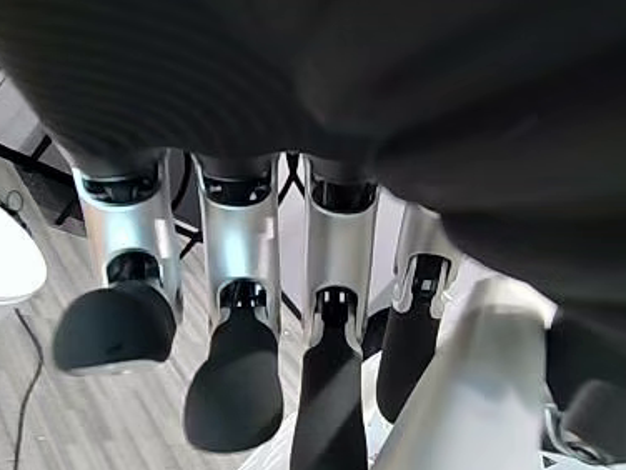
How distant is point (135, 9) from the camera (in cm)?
6.8

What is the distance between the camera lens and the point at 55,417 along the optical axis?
3.531ft

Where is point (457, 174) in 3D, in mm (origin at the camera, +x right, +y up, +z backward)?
(19, 8, -69)

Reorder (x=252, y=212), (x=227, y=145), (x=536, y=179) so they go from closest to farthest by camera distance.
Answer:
1. (x=536, y=179)
2. (x=227, y=145)
3. (x=252, y=212)

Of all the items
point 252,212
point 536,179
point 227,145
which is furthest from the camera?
point 252,212

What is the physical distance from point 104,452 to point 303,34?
1.203m

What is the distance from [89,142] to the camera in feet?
0.298

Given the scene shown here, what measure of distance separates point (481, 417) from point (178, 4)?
0.232 ft

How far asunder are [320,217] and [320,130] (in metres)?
0.044

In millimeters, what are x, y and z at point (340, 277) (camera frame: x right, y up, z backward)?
(7, -11, -130)

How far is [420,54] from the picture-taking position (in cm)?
6.2

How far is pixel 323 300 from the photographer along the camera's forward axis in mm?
134

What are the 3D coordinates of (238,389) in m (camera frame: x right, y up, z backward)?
(-0.016, -0.034, -0.112)

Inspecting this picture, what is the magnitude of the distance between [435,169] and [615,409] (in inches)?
2.20

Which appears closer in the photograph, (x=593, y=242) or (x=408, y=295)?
(x=593, y=242)

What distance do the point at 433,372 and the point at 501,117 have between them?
0.158 ft

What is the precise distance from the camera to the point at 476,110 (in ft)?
0.206

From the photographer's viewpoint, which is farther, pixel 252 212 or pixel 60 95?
pixel 252 212

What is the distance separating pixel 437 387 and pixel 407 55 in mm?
53

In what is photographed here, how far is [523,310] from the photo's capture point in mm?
101

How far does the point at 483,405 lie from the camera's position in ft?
0.257

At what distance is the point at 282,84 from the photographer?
7.4 centimetres
